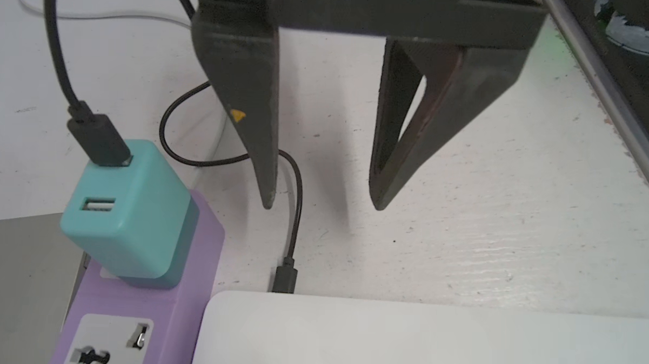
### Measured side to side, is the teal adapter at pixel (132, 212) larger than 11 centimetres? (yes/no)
no

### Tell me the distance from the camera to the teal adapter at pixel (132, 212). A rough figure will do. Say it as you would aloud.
twelve centimetres

